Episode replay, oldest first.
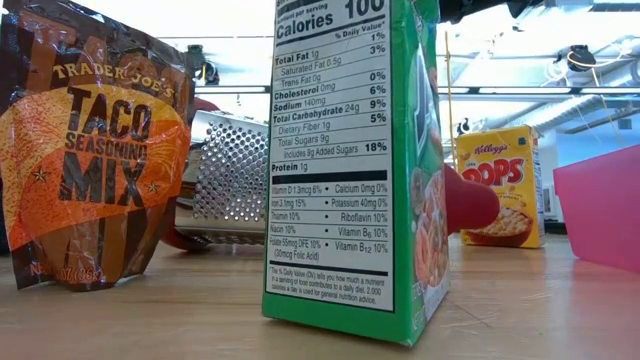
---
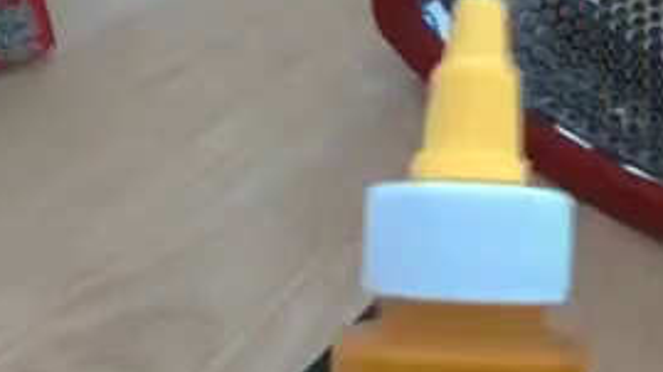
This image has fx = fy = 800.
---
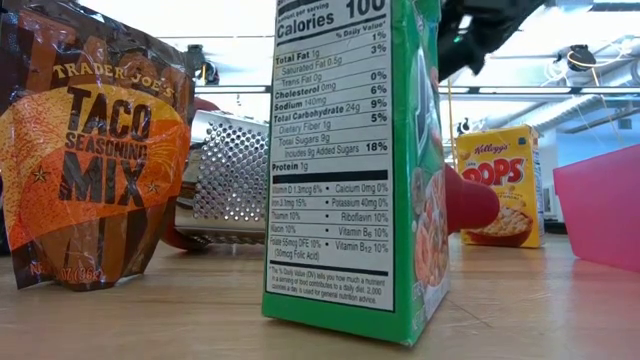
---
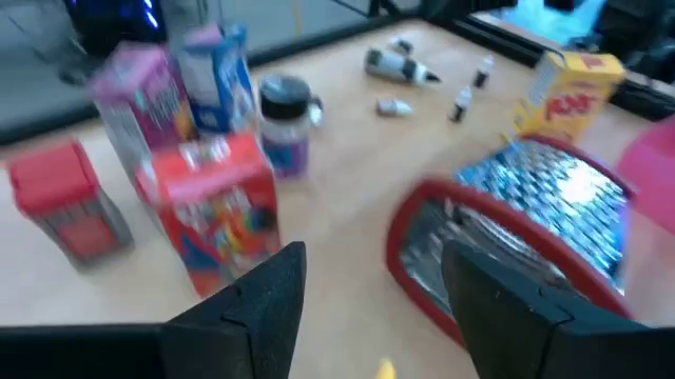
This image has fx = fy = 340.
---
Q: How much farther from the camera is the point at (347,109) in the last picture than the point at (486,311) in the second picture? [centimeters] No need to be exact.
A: 38 cm
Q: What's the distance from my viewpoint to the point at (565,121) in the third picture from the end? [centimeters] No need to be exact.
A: 22 cm
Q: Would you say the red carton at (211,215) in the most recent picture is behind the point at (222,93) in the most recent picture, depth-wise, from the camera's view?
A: no
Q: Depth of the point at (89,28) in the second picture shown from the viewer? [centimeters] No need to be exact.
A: 24 cm
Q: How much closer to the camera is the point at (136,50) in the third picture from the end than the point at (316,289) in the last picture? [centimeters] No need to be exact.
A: 5 cm
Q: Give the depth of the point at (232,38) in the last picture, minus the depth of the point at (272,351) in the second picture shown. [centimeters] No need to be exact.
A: 16 cm
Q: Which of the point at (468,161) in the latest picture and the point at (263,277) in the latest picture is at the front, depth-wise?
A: the point at (263,277) in the latest picture
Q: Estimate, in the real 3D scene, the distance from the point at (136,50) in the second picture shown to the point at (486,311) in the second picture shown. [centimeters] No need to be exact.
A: 17 cm
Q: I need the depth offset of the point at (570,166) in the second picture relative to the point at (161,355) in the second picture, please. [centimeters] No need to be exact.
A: 5 cm
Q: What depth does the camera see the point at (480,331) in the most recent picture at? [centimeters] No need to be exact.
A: 8 cm
